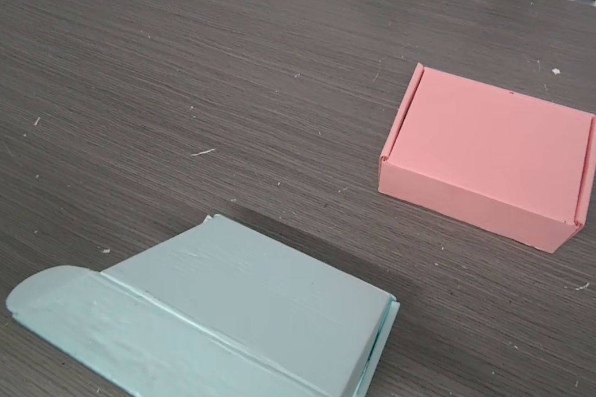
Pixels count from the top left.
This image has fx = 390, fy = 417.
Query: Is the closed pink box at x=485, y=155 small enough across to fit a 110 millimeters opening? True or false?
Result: False.
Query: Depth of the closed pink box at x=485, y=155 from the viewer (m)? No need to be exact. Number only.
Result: 0.30
